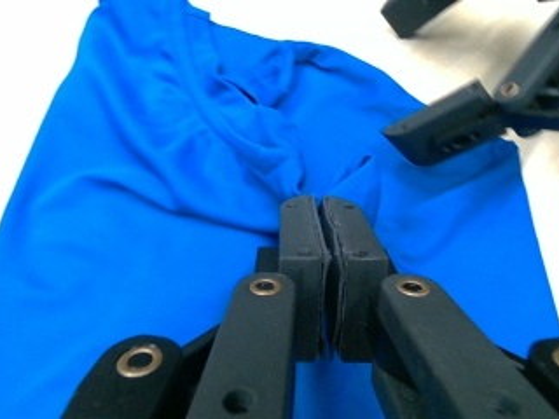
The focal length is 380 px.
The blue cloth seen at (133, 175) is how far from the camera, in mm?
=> 176 millimeters
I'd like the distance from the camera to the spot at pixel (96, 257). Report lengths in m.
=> 0.157 meters
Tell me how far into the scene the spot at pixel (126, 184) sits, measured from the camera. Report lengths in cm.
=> 17.4 centimeters
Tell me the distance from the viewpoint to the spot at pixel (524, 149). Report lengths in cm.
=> 17.7 centimeters
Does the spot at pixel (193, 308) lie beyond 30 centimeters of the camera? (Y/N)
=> N
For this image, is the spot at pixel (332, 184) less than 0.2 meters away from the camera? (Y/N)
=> Y
